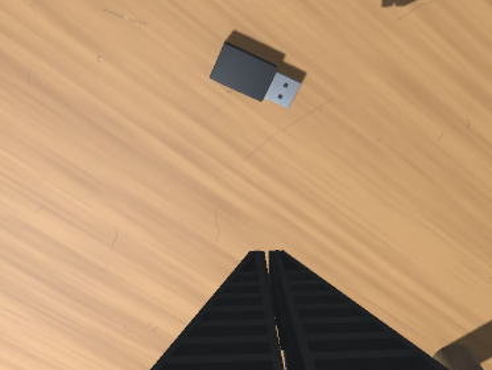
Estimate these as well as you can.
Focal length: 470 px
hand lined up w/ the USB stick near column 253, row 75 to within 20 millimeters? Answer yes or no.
no
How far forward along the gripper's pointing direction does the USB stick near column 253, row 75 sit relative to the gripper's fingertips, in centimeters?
Still 9.1 centimeters.
